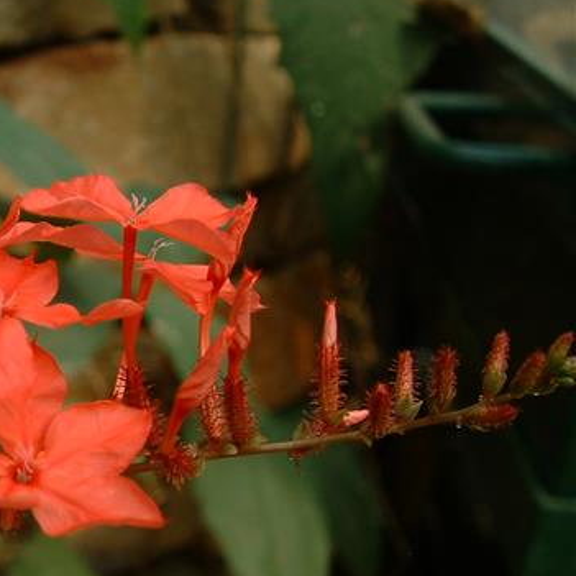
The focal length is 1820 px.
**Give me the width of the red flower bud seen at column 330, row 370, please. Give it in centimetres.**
0.3 centimetres

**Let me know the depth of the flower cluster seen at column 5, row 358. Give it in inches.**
7.5 inches

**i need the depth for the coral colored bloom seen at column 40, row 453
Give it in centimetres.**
19.4 centimetres

